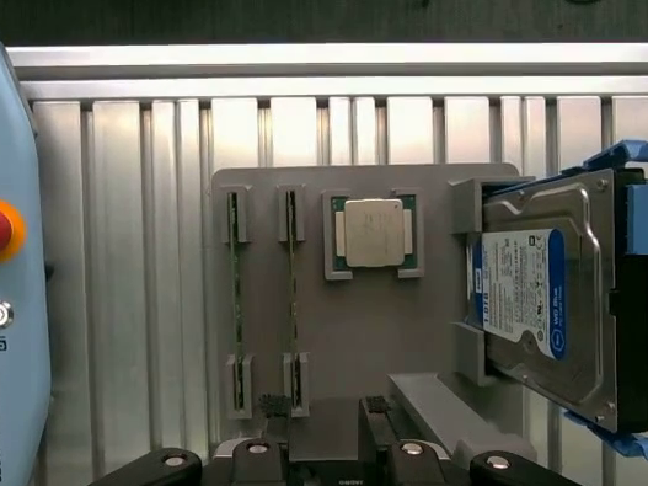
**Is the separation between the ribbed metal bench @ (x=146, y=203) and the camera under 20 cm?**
no

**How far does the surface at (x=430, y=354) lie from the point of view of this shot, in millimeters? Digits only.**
329

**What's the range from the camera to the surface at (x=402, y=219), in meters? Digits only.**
0.314

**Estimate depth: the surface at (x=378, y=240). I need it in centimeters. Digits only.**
31.3

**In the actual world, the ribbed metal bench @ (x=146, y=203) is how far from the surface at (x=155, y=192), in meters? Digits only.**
0.010

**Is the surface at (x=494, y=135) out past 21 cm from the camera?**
yes

